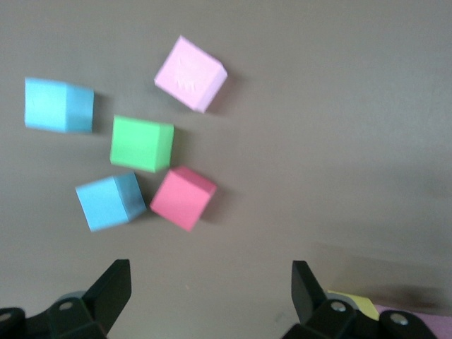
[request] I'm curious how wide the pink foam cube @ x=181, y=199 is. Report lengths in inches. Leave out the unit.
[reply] 2.5
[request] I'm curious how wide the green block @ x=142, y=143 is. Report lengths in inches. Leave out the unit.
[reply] 3.2
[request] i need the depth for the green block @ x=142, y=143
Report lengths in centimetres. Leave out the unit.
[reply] 34.9
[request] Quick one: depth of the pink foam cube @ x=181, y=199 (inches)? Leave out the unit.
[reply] 14.0
